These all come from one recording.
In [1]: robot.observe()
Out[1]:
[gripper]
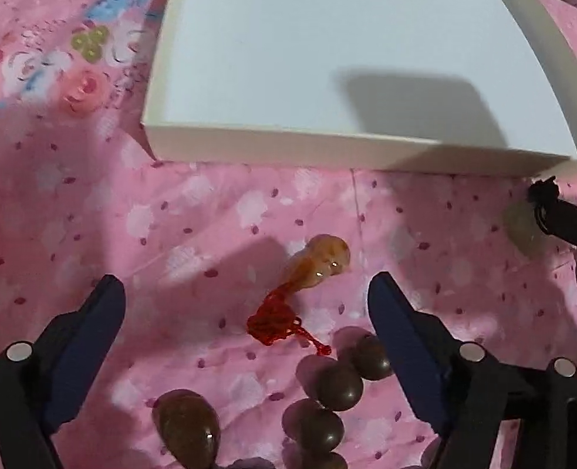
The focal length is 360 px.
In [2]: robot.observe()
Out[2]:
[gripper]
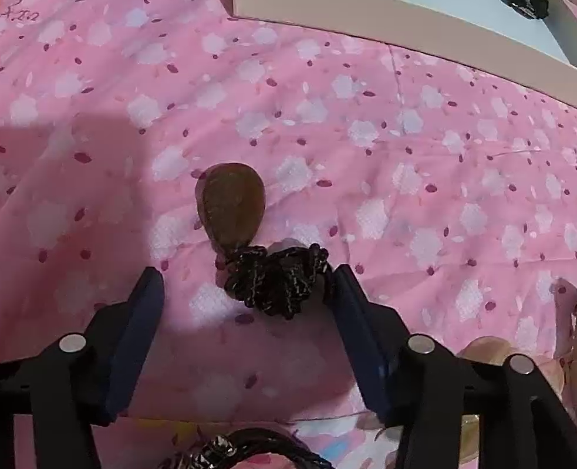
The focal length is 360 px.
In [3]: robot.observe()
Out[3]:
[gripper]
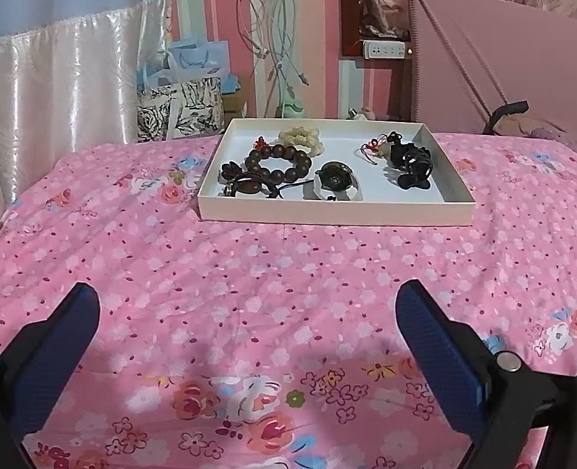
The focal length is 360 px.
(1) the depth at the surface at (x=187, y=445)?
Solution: 8.5 inches.
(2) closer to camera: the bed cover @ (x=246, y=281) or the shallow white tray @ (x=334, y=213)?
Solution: The bed cover.
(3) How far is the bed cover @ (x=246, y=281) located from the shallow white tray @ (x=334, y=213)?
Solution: 5.0 inches.
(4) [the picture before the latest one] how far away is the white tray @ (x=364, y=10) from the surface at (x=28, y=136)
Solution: 7.5 inches.
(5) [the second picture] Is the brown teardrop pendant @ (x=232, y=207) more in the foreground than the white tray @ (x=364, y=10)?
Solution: Yes.
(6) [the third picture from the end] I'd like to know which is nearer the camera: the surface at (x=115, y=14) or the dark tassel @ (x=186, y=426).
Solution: The dark tassel @ (x=186, y=426).
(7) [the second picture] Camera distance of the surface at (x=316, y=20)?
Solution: 7.3 inches.
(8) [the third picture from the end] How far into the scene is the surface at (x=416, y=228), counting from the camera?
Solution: 7.0 inches.
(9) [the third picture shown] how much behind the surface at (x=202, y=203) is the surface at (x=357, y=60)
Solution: 28.1 inches.
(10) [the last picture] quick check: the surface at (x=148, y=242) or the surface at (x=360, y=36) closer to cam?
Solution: The surface at (x=148, y=242).
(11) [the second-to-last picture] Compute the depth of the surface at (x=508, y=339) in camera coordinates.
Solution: 5.2 inches.
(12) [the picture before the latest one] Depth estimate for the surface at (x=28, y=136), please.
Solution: 5.1 inches.
